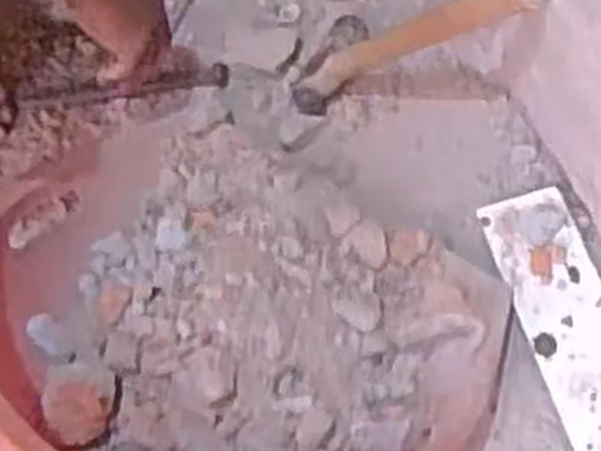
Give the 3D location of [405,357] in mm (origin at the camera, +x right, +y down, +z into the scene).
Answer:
(90, 113, 956)

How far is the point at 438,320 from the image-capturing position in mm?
959

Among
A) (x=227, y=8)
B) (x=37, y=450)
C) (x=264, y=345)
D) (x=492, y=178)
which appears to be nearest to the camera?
(x=37, y=450)

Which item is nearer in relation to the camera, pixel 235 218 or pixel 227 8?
pixel 235 218

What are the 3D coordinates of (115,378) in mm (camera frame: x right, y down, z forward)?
(-156, 130, 956)

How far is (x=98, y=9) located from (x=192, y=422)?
0.36 meters

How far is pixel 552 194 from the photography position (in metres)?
1.06

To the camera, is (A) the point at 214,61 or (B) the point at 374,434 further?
(A) the point at 214,61

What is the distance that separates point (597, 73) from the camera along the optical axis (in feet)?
2.93

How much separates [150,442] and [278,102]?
0.39 meters

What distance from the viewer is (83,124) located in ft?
3.74

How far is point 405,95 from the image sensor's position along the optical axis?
1138 mm

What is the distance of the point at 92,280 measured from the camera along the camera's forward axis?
1011 millimetres

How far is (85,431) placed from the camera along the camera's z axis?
947 millimetres

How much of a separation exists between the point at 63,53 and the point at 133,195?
196 millimetres

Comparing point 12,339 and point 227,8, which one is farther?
point 227,8

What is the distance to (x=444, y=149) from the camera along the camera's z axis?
111.6cm

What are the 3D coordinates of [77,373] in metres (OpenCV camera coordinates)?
(-0.189, 0.125, 0.958)

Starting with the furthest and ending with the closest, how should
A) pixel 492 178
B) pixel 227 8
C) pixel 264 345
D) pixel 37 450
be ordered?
pixel 227 8
pixel 492 178
pixel 264 345
pixel 37 450

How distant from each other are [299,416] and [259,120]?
1.138 feet

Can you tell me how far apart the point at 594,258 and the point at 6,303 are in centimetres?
52.4

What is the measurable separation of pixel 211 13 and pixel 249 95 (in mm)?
121

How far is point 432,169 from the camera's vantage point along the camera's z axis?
3.635 feet
